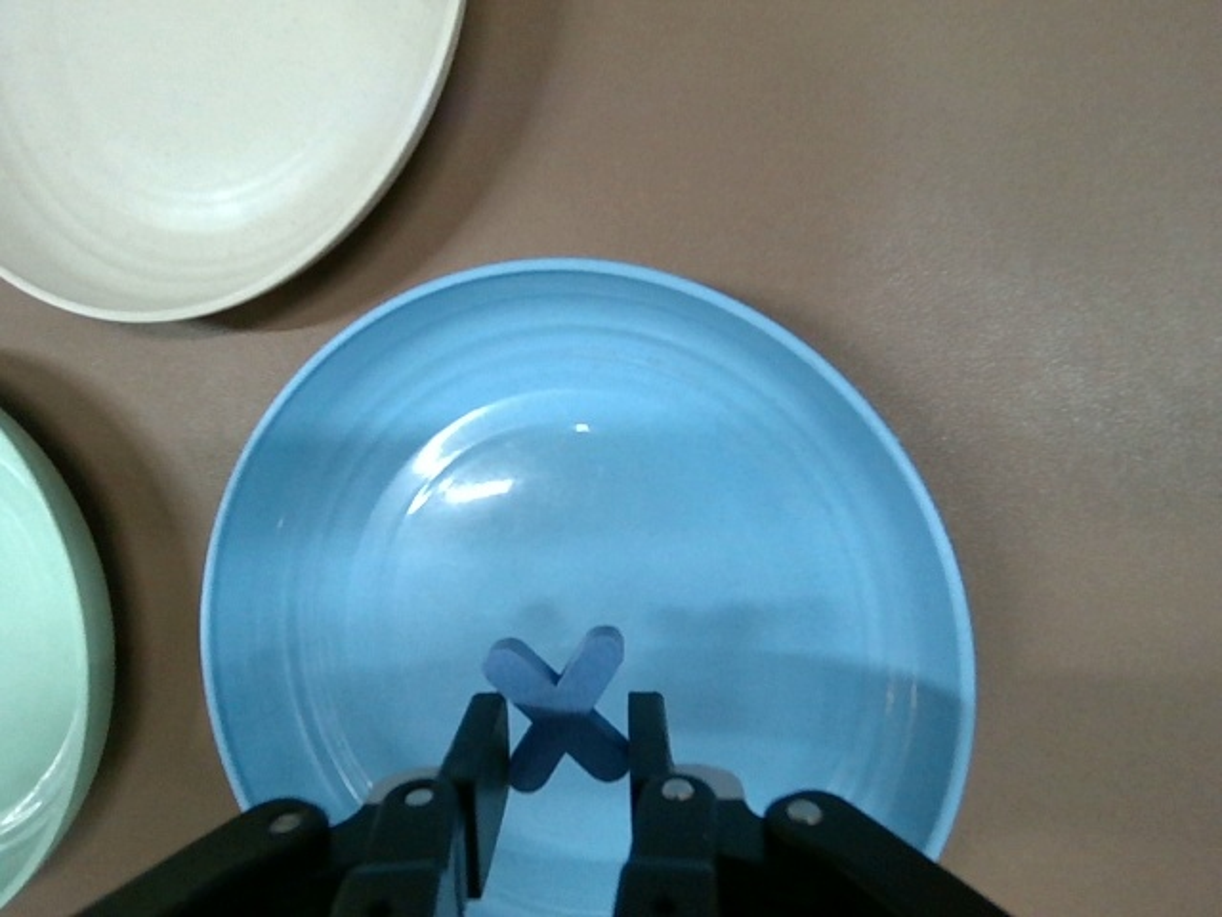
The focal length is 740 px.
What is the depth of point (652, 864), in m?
0.093
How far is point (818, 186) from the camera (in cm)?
18.6
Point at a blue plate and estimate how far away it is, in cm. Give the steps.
Location: (537, 453)
Edge pixels: (217, 523), (955, 570)
Size in the image = sqrt((955 - 217)^2 + (570 - 523)^2) = 739 px
Physical size ≈ 18.7 cm
Depth = focal length * physical size / size in the image = 740 * 18.7 / 739 = 18.7 cm
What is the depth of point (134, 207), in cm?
23.0
